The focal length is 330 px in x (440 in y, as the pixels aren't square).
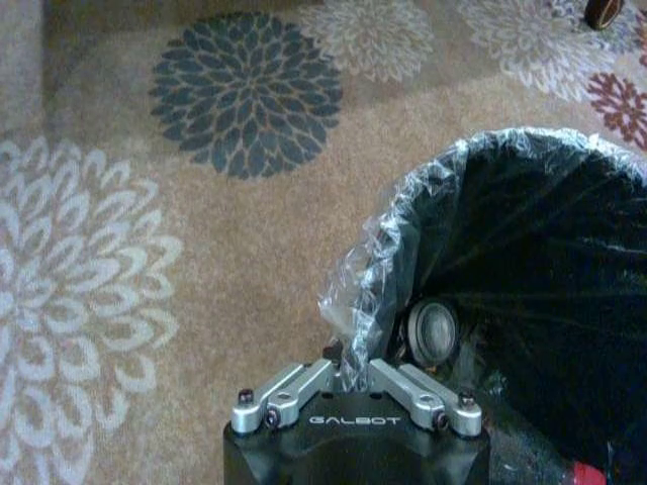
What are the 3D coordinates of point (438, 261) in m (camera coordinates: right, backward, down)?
(0.084, -0.250, 0.009)

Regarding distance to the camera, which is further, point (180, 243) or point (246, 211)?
point (246, 211)

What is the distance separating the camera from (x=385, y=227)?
0.168 meters

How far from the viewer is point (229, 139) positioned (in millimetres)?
588

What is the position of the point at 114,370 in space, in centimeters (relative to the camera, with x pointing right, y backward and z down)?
(-27.2, -41.5, 11.9)

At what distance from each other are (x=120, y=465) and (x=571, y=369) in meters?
0.463

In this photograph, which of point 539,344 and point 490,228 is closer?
point 490,228

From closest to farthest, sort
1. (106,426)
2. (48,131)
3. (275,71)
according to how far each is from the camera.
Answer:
1. (106,426)
2. (48,131)
3. (275,71)

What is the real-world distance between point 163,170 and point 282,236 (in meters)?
0.217

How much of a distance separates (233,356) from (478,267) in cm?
32.4

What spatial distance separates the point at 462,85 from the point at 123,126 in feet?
2.281

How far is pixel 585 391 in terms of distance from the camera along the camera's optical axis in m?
0.246

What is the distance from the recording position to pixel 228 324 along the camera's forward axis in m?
0.461

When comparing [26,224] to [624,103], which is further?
[624,103]

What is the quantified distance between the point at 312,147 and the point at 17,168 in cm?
46.5

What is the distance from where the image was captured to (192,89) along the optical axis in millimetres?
620

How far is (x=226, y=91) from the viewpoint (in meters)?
0.631

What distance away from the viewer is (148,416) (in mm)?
401

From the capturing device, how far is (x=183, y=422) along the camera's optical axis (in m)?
0.405

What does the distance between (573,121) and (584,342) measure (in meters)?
0.698

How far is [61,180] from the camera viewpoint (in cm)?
50.7

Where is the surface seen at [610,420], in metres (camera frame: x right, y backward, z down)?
(0.202, -0.233, 0.094)

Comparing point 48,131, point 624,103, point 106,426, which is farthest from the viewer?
point 624,103
